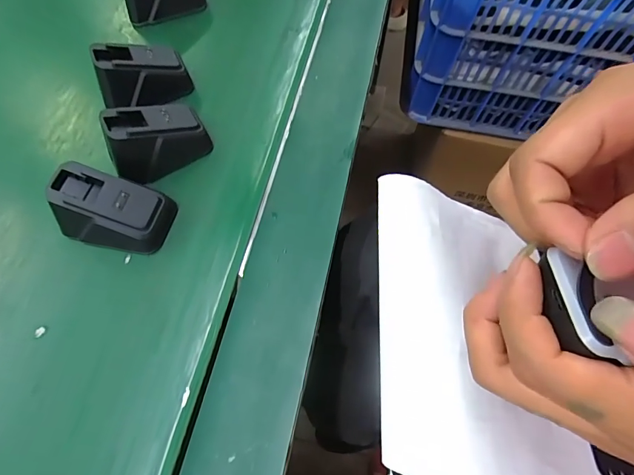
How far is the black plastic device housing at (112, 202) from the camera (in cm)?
24.9
